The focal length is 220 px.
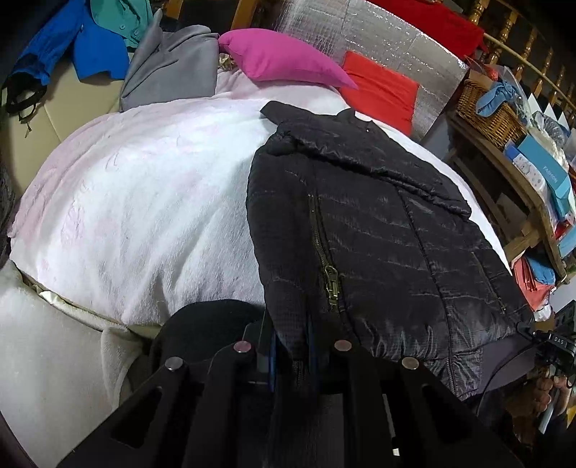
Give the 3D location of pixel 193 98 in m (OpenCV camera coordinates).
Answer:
(-0.231, -0.365, 0.414)

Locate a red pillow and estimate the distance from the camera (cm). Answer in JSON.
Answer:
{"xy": [381, 90], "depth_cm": 72.4}

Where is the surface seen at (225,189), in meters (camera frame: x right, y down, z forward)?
(-0.074, -0.068, 0.246)

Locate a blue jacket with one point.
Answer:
(98, 52)

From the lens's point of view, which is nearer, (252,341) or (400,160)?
(252,341)

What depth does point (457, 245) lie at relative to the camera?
28.8 cm

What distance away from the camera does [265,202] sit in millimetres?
170

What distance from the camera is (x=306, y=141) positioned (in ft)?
0.954

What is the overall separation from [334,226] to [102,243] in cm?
25.6

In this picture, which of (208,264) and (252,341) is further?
(208,264)

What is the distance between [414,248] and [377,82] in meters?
0.900

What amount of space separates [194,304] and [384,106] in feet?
3.248

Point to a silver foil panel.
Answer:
(389, 39)

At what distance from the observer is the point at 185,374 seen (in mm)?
63

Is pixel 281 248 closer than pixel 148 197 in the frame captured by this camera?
Yes

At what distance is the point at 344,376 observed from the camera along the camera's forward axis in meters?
0.070

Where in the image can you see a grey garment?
(172, 68)

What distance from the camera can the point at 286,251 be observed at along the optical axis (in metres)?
0.139

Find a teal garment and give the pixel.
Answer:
(119, 18)

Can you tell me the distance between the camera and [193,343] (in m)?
0.137

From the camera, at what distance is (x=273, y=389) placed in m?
0.066

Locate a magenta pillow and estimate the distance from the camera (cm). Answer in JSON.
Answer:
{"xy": [284, 59], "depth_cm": 39.8}

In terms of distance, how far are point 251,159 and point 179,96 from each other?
12.76 inches
